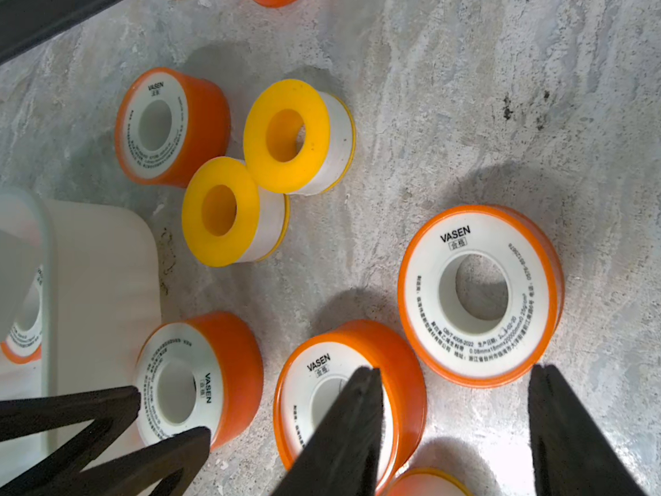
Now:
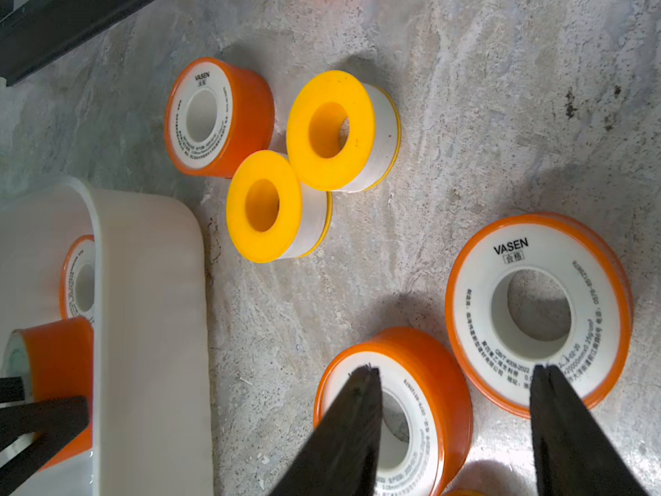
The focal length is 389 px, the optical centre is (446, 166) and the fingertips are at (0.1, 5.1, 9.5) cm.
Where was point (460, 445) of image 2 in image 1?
[415, 425]
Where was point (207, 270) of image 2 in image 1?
[161, 280]
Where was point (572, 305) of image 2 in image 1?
[509, 282]
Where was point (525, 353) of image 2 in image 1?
[470, 330]
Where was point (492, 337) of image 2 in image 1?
[440, 317]
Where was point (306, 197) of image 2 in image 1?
[263, 200]
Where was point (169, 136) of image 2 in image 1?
[121, 146]
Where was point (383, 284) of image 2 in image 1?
[340, 281]
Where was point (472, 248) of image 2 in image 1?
[421, 238]
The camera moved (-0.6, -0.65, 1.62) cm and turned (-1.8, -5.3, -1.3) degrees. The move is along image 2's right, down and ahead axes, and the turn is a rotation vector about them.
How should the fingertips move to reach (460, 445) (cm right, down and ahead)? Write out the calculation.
Same point in image 1: (415, 425)
Lens distortion: small
Corrected for the turn = (415, 425) rotated by (1.8, 5.3, 1.3) degrees = (446, 406)
Shift in y = 406 - 445 = -39 px
Pixels from centre = 406 - 166 = 240 px
Depth = (focal length · move down - pixels from centre · move ahead) / shift = (389 · (-0.65) - 240 · 1.62) / (-39) = (-252.85 - 388.8) / (-39) = -641.65 / (-39) = 16.5 cm
Right of the camera ≈ 0.6 cm
Down from the camera ≈ 11.1 cm
Offset = (right, down, depth) - fingertips = (0.6, 11.1, 16.5) - (0.1, 5.1, 9.5) = (0.5, 6.0, 7.0) cm
If I closed now, would that point be between the fingertips? no
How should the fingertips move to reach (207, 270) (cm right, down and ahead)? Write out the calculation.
Same point in image 1: (161, 280)
Lens distortion: small
Corrected for the turn = (161, 280) rotated by (1.8, 5.3, 1.3) degrees = (213, 255)
Shift in y = 255 - 270 = -15 px
Pixels from centre = 255 - 166 = 89 px
Depth = (focal length · move down - pixels from centre · move ahead) / shift = (389 · (-0.65) - 89 · 1.62) / (-15) = (-252.85 - 144.18) / (-15) = -397.03 / (-15) = 26.5 cm
Right of the camera ≈ -16.4 cm
Down from the camera ≈ 6.6 cm
Offset = (right, down, depth) - fingertips = (-16.4, 6.6, 26.5) - (0.1, 5.1, 9.5) = (-16.5, 1.5, 17.0) cm
If I closed now, would that point be between the fingertips? no
